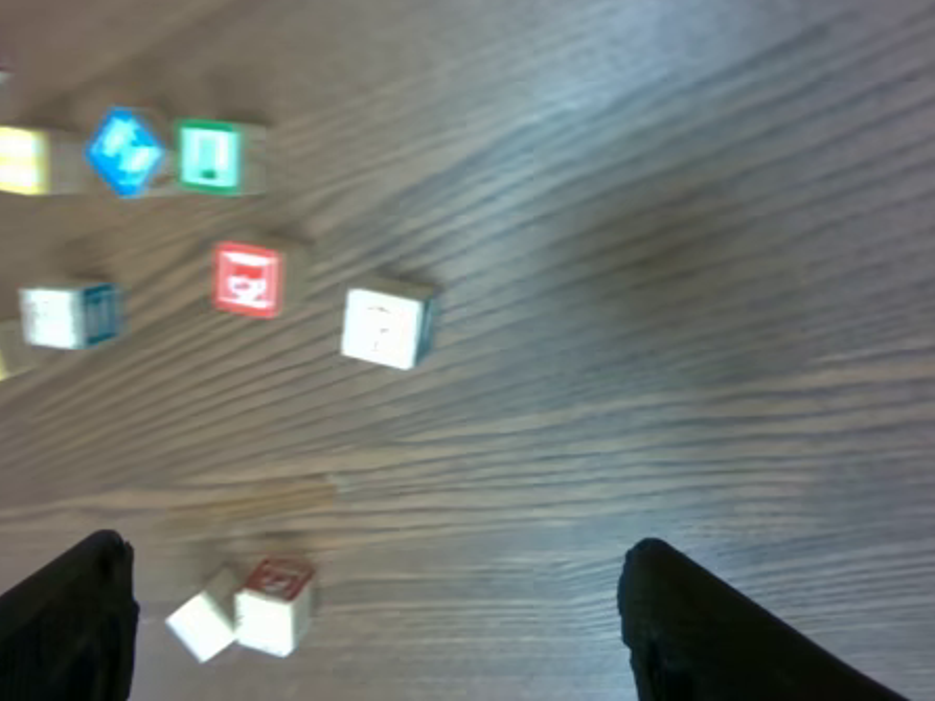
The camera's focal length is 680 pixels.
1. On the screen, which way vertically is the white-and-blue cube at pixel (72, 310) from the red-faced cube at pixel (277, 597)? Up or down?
up
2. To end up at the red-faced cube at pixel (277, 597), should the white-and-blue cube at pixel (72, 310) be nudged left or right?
right
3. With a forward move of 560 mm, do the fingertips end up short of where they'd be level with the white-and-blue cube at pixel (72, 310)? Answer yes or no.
no
